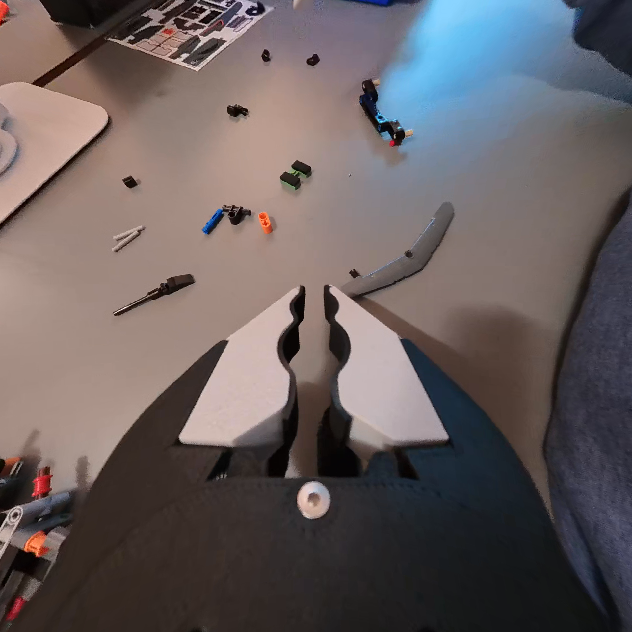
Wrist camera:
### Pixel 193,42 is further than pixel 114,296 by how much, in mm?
121 millimetres.

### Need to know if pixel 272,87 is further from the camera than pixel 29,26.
No.

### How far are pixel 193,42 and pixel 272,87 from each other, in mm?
140 millimetres.

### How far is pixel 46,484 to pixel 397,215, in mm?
274 millimetres.

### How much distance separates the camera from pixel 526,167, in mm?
220 millimetres.

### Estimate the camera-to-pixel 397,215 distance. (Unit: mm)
210 millimetres.

